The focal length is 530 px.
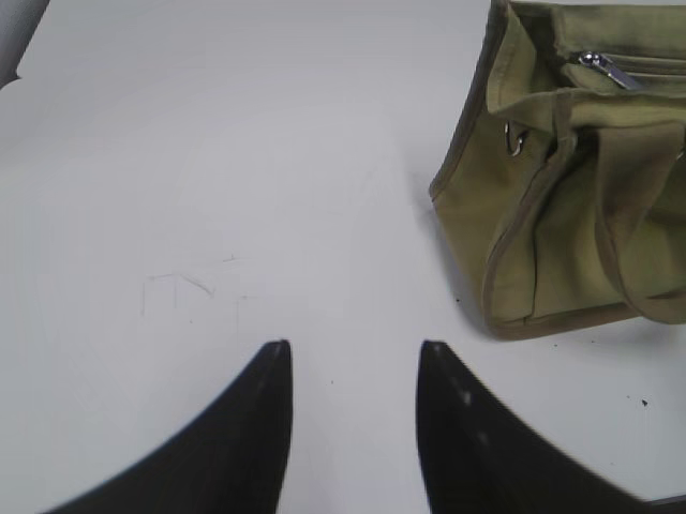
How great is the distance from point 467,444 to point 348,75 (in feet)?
2.013

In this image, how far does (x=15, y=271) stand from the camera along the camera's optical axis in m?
0.450

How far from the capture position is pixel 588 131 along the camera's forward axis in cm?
27.9

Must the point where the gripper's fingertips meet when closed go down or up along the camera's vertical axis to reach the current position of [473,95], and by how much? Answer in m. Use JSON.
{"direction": "up", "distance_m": 0.129}

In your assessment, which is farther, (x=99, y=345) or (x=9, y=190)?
(x=9, y=190)

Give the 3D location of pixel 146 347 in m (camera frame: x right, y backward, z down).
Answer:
(-0.149, -0.401, 0.082)

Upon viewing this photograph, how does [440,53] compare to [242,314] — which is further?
[440,53]

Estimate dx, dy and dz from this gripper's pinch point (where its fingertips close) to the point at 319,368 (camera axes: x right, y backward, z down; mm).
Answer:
(-19, -268, 64)

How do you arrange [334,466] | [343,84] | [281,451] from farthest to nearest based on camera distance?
[343,84], [334,466], [281,451]

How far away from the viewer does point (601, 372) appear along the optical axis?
38.5cm

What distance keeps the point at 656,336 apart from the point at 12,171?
1.972 ft

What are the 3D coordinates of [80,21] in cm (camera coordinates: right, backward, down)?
(-36.5, -74.0, -30.3)

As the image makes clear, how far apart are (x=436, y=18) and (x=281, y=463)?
737mm

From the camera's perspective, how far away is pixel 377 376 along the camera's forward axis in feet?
1.260

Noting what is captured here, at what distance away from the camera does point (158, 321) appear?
0.416 meters

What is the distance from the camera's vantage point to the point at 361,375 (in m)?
0.384

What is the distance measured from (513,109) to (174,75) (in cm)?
47.9

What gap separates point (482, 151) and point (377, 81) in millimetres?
288

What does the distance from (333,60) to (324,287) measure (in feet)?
1.159

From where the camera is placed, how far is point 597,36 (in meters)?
0.302

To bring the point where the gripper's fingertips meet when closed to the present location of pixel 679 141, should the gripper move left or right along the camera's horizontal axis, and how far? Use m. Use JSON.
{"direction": "right", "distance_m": 0.177}

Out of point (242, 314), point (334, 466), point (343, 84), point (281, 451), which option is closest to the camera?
point (281, 451)

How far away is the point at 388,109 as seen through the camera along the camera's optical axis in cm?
60.1

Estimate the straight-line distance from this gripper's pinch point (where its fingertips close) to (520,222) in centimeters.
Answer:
23.7

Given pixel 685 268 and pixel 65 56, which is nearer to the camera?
pixel 685 268

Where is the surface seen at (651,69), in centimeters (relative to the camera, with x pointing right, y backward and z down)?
(17.6, -30.4, -9.7)

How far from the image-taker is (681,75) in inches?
12.04
